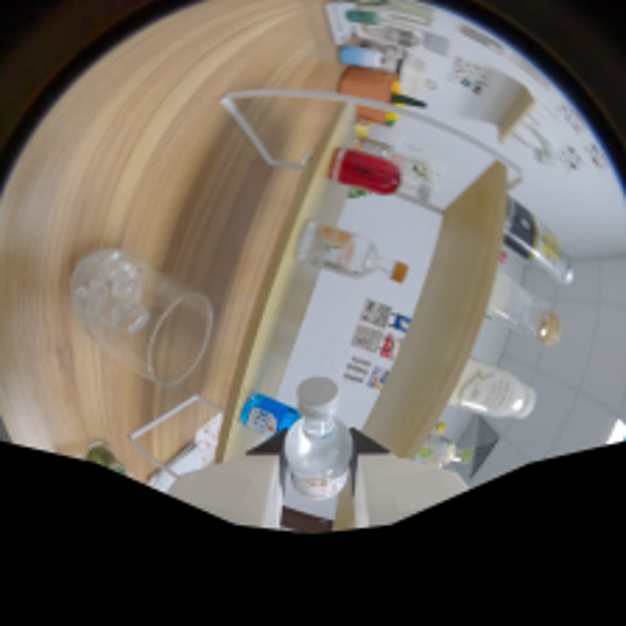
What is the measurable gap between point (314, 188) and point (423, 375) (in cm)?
21.0

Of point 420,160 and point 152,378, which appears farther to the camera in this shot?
point 420,160

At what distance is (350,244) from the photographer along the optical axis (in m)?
0.194

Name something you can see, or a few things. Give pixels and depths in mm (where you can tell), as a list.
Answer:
- small clear bottle (317,454)
- clear jar (496,395)
- clear acrylic stand (280,127)
- wooden tabletop (155,169): 170 mm
- clear glass (146,314)
- red container (367,171): 191 mm

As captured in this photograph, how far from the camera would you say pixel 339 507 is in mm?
273

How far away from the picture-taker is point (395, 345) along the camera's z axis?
1970 mm

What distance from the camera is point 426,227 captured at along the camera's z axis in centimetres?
185.5

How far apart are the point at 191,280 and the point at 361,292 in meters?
1.768

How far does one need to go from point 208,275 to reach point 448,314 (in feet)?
1.103

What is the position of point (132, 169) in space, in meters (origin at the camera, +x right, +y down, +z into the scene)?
(-0.166, -0.134, 0.143)

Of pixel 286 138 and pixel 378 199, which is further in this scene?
pixel 378 199

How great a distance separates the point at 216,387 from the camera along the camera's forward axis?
53.1 centimetres

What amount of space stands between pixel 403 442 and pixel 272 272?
0.650 ft

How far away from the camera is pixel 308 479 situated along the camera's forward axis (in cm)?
10.0

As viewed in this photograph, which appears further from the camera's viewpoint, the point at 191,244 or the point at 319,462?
the point at 191,244

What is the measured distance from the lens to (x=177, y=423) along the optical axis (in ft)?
1.259

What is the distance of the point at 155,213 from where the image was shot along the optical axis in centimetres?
20.2

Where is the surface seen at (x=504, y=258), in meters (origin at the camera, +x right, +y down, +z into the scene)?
(0.286, -0.084, 0.273)
